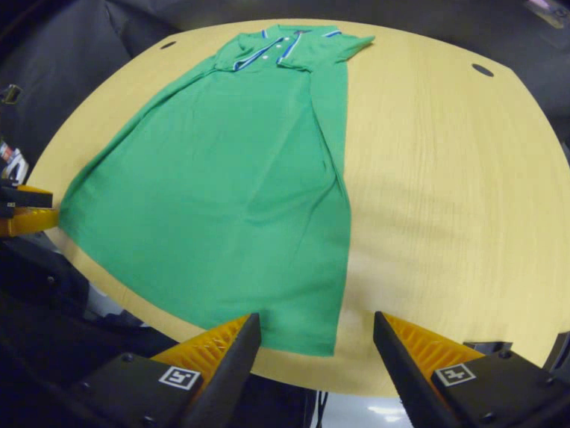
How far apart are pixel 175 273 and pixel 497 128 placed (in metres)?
0.419

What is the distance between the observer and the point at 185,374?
0.215ft

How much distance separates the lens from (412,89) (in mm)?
249

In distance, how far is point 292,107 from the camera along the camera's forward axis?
0.248 metres

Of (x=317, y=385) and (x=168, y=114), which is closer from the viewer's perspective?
(x=317, y=385)

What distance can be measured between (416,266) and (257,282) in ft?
0.406

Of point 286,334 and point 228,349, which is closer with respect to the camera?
point 228,349

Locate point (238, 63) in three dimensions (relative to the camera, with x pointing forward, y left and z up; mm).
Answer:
(305, 82, 269)

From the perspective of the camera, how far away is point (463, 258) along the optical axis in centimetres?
15.4

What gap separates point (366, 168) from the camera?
0.202 meters

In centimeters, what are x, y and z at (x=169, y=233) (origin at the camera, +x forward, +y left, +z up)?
(20.4, 10.8, -2.0)

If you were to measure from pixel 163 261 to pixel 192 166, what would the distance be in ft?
0.362

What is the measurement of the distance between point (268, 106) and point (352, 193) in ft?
0.521

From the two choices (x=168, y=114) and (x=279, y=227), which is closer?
(x=279, y=227)

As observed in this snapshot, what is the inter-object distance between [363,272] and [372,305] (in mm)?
29

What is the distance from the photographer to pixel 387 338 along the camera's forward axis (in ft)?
0.351

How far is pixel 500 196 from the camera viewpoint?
168 mm

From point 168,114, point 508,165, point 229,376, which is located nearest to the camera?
point 229,376

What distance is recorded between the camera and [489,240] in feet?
0.508

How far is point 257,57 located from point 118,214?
33.7 cm

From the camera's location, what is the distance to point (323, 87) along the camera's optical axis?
256 millimetres

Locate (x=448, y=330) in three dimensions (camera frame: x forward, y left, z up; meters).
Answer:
(0.134, -0.124, -0.105)

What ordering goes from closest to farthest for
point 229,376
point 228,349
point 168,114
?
point 229,376
point 228,349
point 168,114
